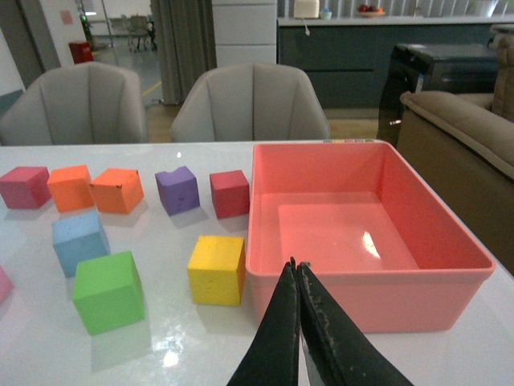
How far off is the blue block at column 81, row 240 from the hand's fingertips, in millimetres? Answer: Straight-line range from the fingertips to the blue block at column 81, row 240: 420 mm.
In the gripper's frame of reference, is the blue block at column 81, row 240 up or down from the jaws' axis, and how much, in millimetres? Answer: For the arm to point straight at the blue block at column 81, row 240, its up/down shift in the tool frame is 201 mm down.
